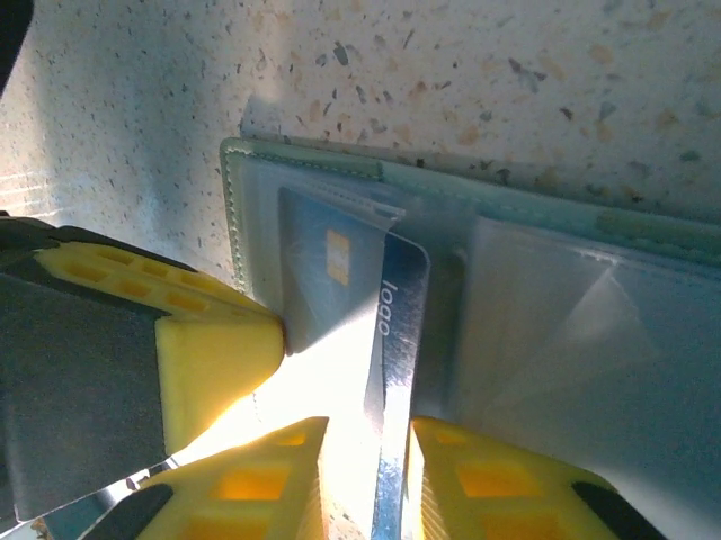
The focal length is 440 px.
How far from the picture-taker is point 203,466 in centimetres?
6.9

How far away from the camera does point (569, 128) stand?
0.225ft

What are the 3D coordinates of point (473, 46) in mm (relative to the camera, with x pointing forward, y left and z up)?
(74, -19, 38)

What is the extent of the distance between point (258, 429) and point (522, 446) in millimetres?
124

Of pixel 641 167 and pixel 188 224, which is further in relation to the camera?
pixel 188 224

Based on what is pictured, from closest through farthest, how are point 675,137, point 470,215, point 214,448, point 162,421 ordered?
1. point 675,137
2. point 470,215
3. point 162,421
4. point 214,448

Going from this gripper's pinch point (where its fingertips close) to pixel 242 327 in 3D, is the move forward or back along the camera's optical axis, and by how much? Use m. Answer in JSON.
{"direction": "forward", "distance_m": 0.020}

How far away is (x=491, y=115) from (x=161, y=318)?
0.258 feet

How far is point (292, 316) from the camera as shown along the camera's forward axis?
13.0cm

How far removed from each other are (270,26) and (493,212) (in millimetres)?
70

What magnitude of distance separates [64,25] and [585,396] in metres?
0.224

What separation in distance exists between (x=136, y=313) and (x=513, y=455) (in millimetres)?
79

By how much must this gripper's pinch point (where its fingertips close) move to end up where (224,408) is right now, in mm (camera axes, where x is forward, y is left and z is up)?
(20, 37, 0)

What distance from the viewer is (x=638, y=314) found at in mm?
67

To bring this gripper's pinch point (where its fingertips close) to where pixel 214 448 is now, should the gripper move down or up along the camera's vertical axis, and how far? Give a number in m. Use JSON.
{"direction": "down", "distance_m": 0.056}

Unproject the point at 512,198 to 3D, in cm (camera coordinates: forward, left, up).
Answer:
(7.6, -2.6, 1.3)

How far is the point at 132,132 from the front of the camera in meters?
0.170

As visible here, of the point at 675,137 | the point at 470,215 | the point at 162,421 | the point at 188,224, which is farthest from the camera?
the point at 188,224

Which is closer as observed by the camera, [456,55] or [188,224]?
[456,55]

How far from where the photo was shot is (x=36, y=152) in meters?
0.266

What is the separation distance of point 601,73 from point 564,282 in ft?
0.105

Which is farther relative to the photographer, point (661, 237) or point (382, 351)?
point (382, 351)

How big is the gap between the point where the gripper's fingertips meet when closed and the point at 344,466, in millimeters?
61

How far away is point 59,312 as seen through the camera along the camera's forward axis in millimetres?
89

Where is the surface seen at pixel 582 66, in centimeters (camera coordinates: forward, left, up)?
(6.4, -3.3, 3.1)

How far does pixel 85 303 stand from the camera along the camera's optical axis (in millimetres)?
90

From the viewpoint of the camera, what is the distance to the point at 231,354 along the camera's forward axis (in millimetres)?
111
